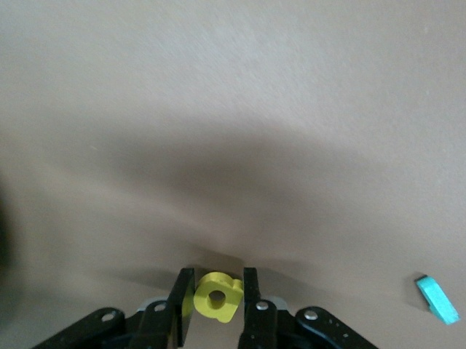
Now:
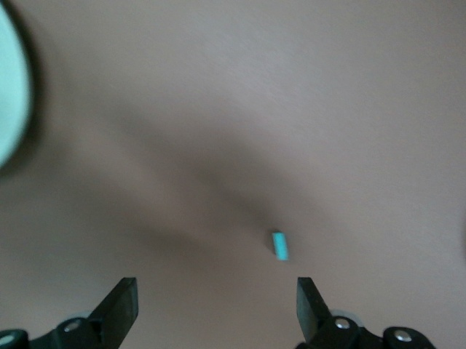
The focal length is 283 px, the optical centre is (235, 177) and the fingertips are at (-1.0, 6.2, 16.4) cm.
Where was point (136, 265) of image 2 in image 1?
out of view
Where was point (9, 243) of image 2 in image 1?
out of view
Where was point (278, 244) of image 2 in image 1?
[433, 298]
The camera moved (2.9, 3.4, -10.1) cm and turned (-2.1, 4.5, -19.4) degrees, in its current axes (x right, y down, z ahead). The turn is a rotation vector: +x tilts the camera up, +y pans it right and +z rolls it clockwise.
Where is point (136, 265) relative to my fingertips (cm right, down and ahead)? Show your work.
Match in image 1: out of view, so can't triangulate
Estimated depth ≈ 28.2 cm
Right of the camera = (x − centre x) × depth / focal length = (136 − 235) × 28.2 / 283 = -9.9 cm
Down from the camera = (y − centre y) × depth / focal length = (265 − 177) × 28.2 / 283 = 8.8 cm
Offset = (right, down, depth) − fingertips = (-9.9, 8.8, 28.2) − (-1.0, 6.2, 16.4) = (-8.9, 2.6, 11.8) cm
Would the fingertips close on that exact spot? no
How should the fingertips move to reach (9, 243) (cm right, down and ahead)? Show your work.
Match in image 1: out of view, so can't triangulate
Estimated depth ≈ 27.8 cm
Right of the camera ≈ -22.4 cm
Down from the camera ≈ 6.5 cm
Offset = (right, down, depth) − fingertips = (-22.4, 6.5, 27.8) − (-1.0, 6.2, 16.4) = (-21.4, 0.3, 11.4) cm
Would the fingertips close on that exact spot? no
